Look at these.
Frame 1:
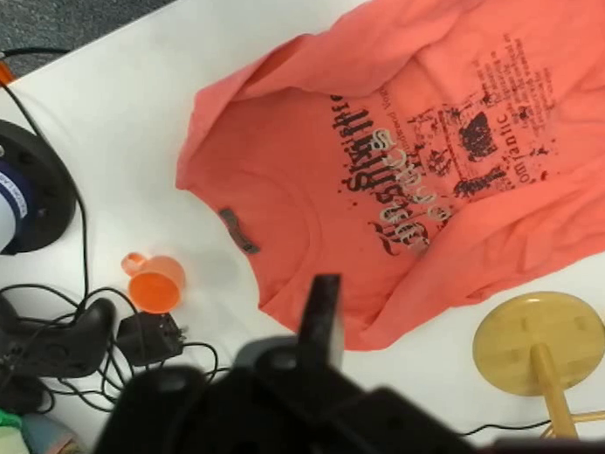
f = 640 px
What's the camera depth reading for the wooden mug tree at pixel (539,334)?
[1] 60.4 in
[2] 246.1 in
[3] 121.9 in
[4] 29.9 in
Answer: 4
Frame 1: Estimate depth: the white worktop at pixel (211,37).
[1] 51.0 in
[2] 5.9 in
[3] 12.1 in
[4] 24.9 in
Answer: 4
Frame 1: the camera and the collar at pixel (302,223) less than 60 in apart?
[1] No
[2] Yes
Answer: 2
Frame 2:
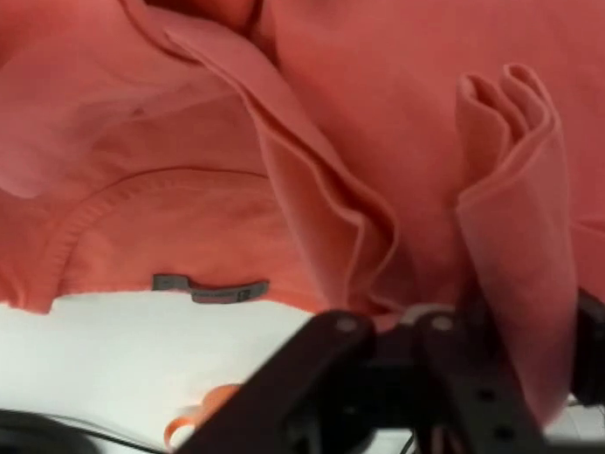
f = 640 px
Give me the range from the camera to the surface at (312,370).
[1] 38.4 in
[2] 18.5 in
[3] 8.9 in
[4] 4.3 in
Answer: 4
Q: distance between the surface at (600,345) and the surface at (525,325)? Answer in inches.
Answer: 0.6 in.
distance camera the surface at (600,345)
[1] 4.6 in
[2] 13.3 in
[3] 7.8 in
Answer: 1
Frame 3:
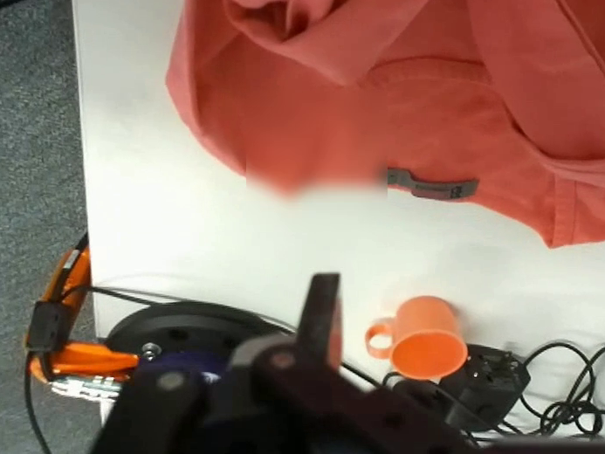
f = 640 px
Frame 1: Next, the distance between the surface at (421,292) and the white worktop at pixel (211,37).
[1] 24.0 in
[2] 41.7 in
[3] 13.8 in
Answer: 3
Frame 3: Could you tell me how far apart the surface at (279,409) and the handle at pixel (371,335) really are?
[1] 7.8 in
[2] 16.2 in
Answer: 2
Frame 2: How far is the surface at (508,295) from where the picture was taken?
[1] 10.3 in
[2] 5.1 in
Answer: 2
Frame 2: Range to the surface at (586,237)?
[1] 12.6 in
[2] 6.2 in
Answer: 2
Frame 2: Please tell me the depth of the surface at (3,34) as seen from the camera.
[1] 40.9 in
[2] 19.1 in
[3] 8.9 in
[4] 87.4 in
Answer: 3
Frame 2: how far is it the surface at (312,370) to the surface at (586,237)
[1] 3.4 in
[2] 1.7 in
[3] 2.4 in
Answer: 1
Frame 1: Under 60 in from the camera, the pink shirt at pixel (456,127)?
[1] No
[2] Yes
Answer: 2
